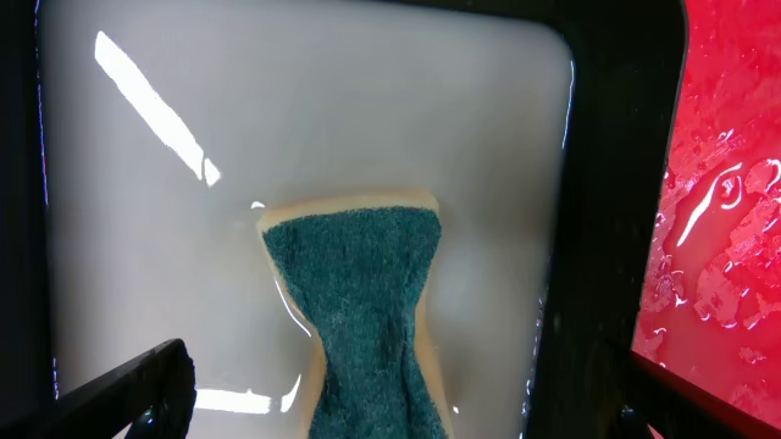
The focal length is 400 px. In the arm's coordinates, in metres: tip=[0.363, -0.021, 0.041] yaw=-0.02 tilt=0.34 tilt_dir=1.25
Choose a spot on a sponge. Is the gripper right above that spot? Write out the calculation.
Sponge: at (350, 244)
Spot straight below the gripper: (379, 314)
Error right in the image ≈ -0.008 m
Error up in the image ≈ 0.022 m
Image right, in the arm's axes = (cos(yaw), sin(yaw)) = (cos(-0.02), sin(-0.02)) = (1.000, -0.020)
Image up, in the arm's axes = (-sin(yaw), cos(yaw)) = (0.020, 1.000)
Move = error right × image right + error up × image up = -0.008 × (1.000, -0.020) + 0.022 × (0.020, 1.000) = (-0.008, 0.022) m
New position = tip + move = (0.363, -0.021) + (-0.008, 0.022) = (0.355, 0.001) m
Length of the move = √((-0.008)² + 0.022²) = 0.023 m
Lined up (within 0.02 m)? 0.023 ≥ 0.02, so no
